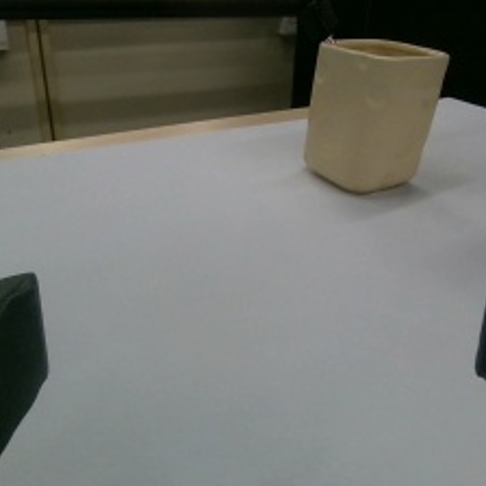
[INFO] object width the cream square ceramic cup @ (378,77): 10 cm
[INFO] distance from camera to the cream square ceramic cup @ (378,77): 34 cm
